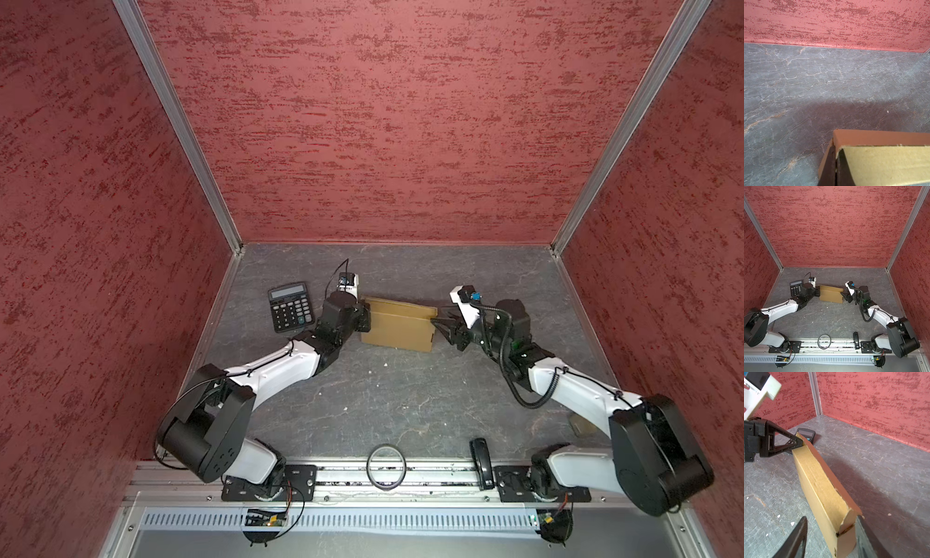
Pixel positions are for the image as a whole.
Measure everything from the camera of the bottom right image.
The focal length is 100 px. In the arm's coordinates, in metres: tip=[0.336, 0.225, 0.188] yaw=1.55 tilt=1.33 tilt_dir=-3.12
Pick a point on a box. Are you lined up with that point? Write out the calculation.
Box: pixel (819, 484)
Where the gripper would land, going straight down: (833, 536)
Error right in the picture: about -0.019 m
Error up in the picture: about 0.068 m
Picture right, in the arm's axes = (cos(yaw), sin(yaw)) = (cos(1.55), sin(1.55)) = (0.021, 1.000)
Picture up, in the arm's axes = (-sin(yaw), cos(yaw)) = (-1.000, 0.021)
Move = error right * picture right + error up * picture up = -0.019 * (0.021, 1.000) + 0.068 * (-1.000, 0.021) = (-0.068, -0.018) m
New position = tip + move = (0.336, 0.225) + (-0.068, -0.018) = (0.268, 0.207) m
Distance to move = sqrt((-0.068)^2 + (-0.018)^2) = 0.070 m
Lined up (within 0.02 m)? 0.070 >= 0.02, so no
